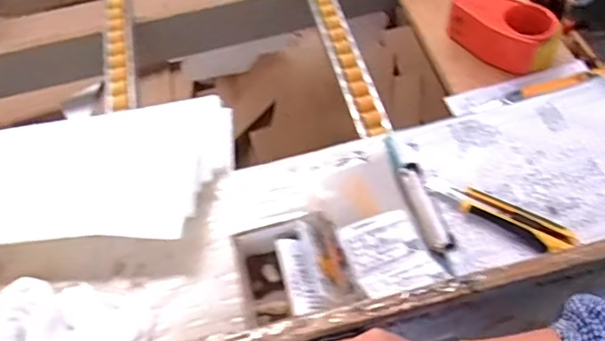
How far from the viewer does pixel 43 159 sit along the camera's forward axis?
0.717 meters

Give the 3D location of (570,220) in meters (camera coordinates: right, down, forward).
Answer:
(0.295, 0.055, 0.608)

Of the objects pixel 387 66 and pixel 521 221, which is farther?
pixel 387 66

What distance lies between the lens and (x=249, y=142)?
4.752 ft

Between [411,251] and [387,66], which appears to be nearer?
[411,251]

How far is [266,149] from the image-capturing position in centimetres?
148.4

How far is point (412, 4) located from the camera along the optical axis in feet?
2.944

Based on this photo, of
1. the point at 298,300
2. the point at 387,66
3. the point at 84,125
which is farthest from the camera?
the point at 387,66

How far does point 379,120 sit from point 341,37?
17.5 centimetres

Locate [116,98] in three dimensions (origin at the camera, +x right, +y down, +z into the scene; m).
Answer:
(-0.278, -0.108, 0.826)

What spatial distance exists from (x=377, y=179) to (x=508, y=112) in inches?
8.00

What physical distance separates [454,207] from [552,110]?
0.639 ft

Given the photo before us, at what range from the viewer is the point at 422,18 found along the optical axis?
0.890 meters

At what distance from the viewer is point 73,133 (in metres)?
0.748

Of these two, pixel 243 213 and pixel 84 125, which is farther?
pixel 84 125

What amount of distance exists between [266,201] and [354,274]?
5.60 inches

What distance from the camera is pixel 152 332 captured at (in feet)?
1.909

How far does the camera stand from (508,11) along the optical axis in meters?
0.806

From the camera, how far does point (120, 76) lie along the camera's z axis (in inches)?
33.84

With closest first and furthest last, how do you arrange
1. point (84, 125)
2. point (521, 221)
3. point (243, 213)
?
point (521, 221), point (243, 213), point (84, 125)

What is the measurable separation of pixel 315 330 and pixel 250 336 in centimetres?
5.9

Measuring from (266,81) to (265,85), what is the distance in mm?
14

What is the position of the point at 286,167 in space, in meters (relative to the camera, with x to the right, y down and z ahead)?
(-0.020, -0.003, 0.698)
